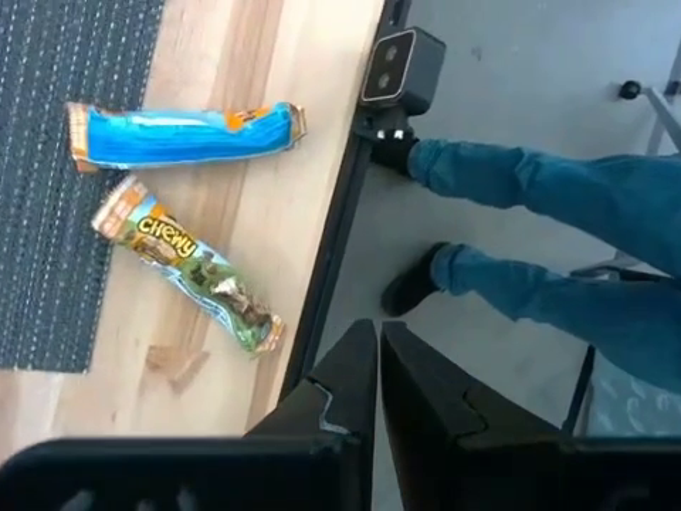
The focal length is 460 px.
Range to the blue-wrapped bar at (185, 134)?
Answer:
The blue-wrapped bar at (185, 134) sits about 0.248 m away.
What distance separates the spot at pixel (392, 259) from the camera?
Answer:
Somewhere near 1.285 m.
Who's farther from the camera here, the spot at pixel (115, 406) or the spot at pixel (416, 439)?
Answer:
It's the spot at pixel (115, 406).
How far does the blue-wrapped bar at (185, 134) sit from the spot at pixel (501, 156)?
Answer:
Roughly 0.797 m in a straight line.
